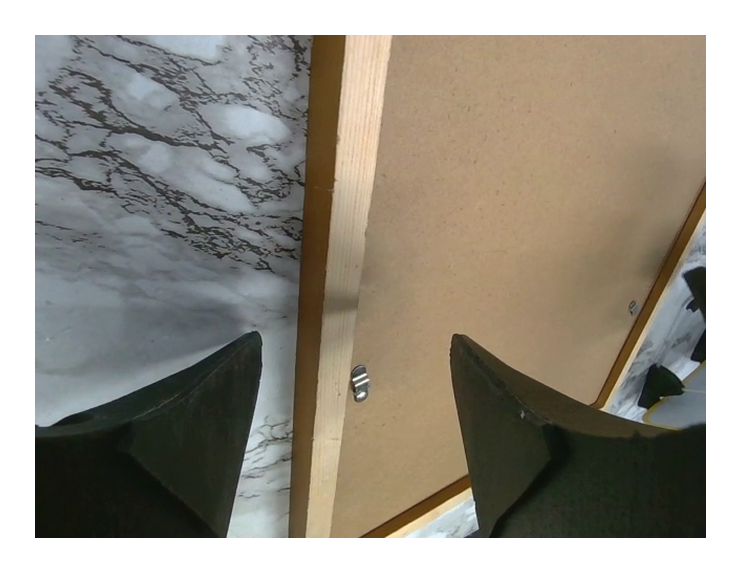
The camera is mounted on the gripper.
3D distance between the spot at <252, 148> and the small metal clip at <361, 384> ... 4.6 in.
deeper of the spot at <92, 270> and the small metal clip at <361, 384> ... The small metal clip at <361, 384>.
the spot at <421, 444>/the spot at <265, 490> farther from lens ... The spot at <421, 444>.
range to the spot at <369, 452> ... 8.9 in.
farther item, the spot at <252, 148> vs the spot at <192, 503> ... The spot at <252, 148>.
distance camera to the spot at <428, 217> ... 6.8 in.
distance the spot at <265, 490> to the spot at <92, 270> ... 5.5 in.
